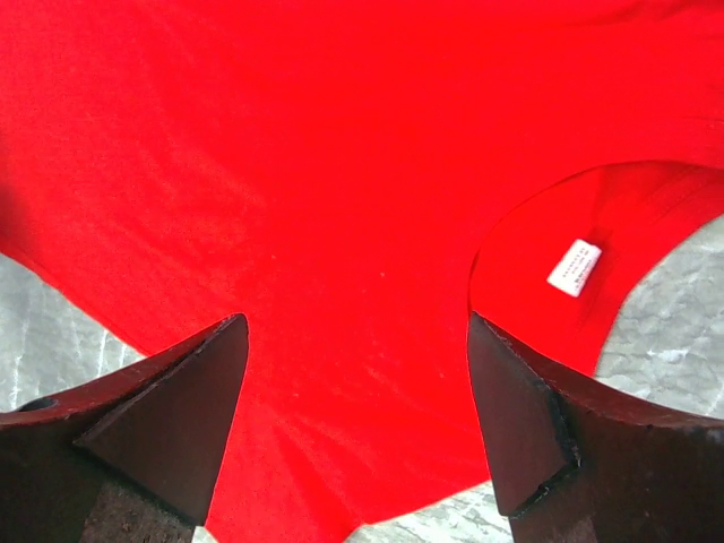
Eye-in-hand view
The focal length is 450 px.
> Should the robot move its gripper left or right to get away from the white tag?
left
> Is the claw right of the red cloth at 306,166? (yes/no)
Yes.
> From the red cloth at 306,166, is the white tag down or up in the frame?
down
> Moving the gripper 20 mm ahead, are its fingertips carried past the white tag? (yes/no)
No.
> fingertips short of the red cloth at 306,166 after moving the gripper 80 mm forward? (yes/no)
Yes.
